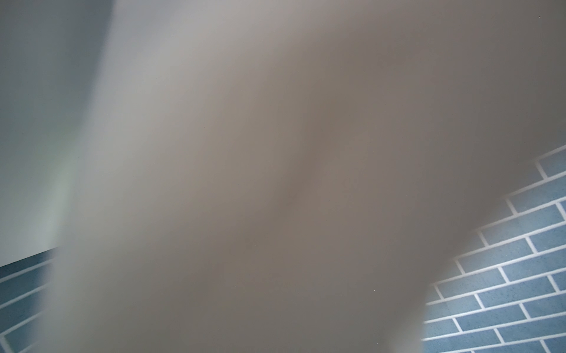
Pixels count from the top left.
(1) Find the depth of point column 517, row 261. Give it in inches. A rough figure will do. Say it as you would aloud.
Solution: seventeen inches
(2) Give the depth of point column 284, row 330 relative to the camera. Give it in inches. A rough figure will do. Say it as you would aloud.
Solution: six inches
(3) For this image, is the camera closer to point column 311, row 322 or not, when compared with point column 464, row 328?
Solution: yes
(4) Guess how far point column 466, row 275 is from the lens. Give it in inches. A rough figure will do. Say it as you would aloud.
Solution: eighteen inches
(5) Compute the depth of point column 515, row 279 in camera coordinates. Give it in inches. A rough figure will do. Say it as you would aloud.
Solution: seventeen inches
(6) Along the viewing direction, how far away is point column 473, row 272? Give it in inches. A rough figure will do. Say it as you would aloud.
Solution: eighteen inches
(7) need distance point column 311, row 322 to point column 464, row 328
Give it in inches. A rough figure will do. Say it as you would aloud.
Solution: twenty-four inches
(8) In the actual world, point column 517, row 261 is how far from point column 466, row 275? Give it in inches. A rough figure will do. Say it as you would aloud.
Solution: four inches
